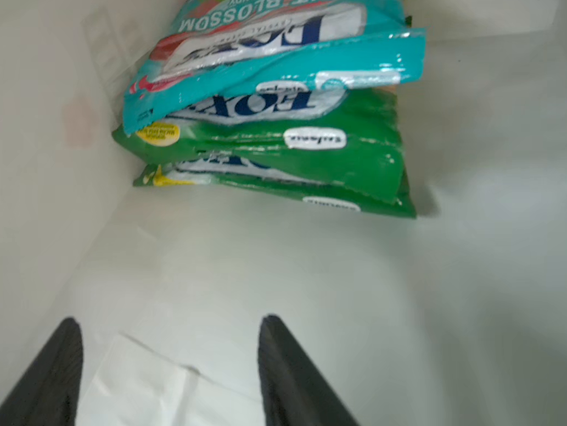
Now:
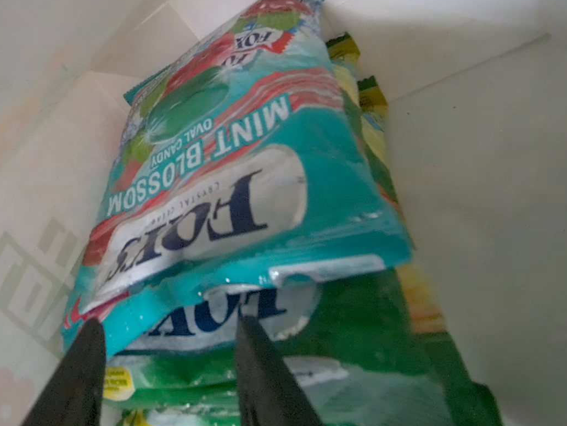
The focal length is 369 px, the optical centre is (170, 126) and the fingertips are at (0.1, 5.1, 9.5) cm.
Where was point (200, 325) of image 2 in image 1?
[239, 112]
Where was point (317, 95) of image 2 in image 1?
out of view
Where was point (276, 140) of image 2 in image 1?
out of view
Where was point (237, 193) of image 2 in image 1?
[310, 22]
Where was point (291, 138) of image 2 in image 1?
out of view
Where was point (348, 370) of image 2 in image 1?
[347, 142]
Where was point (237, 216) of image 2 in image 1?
[307, 35]
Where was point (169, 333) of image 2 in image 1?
[212, 113]
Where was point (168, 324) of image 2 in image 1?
[213, 108]
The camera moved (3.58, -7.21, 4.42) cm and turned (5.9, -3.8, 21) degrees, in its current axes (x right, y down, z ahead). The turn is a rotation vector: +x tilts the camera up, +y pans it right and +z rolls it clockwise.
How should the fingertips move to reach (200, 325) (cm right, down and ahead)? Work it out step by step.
Same point in image 1: (239, 112)
Lens distortion: small
Without the rotation = (239, 112) rotated by (-5.9, 3.8, -21) degrees = (261, 121)
Shift in y = 121 - 325 = -204 px
Pixels from centre = 121 - 126 = -5 px
Depth = (focal length * move down - pixels from centre * move ahead) / shift = (369 * (-7.21) - (-5) * 4.42) / (-204) = (-2660.49 - (-22.1)) / (-204) = -2638.39 / (-204) = 12.9 cm
Right of the camera: about 1.1 cm
Down from the camera: about 6.5 cm
From the fingertips = (right, down, depth) - fingertips = (1.1, 6.5, 12.9) - (0.1, 5.1, 9.5) = (1.0, 1.4, 3.4) cm
Between the fingers? no
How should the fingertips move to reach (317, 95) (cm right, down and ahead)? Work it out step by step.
Same point in image 1: out of view, so can't triangulate
Estimated depth: about 14.5 cm
Right of the camera = (x - centre x) * depth / focal length = (317 - 170) * 14.5 / 369 = 5.8 cm
Down from the camera = (y - centre y) * depth / focal length = (95 - 126) * 14.5 / 369 = -1.2 cm
From the fingertips = (right, down, depth) - fingertips = (5.8, -1.2, 14.5) - (0.1, 5.1, 9.5) = (5.7, -6.3, 5.0) cm
Between the fingers? no
